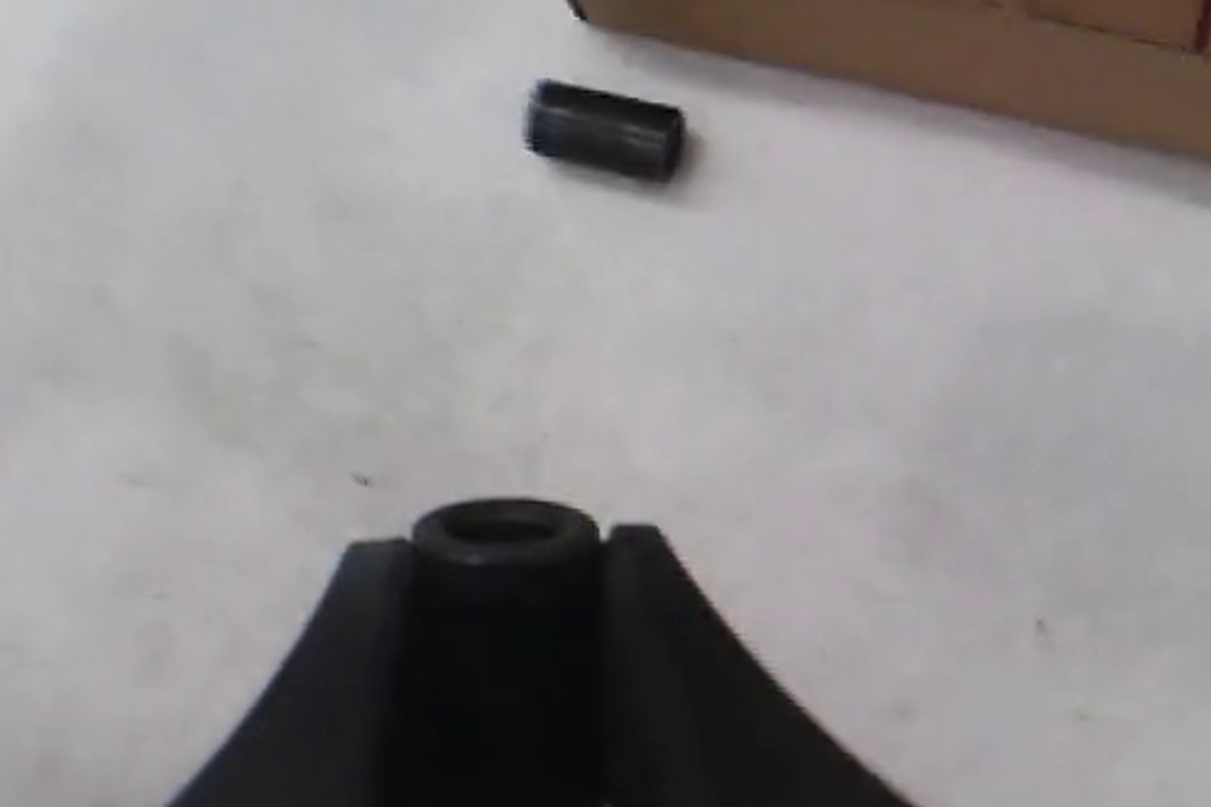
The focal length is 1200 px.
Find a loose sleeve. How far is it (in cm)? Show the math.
Pixel: (605, 130)
Edge pixels: (528, 115), (683, 149)
Span in pixels = √((683 − 528)² + (149 − 115)²) = 159 px
Real span ≈ 3.8 cm
Depth = focal length × real span ÷ span in pixels = 1200 × 3.8 ÷ 159 = 28.7 cm
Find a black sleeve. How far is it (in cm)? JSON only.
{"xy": [507, 546], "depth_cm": 10.3}
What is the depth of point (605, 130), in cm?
27.9
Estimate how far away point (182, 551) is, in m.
0.29
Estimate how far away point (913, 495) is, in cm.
25.1
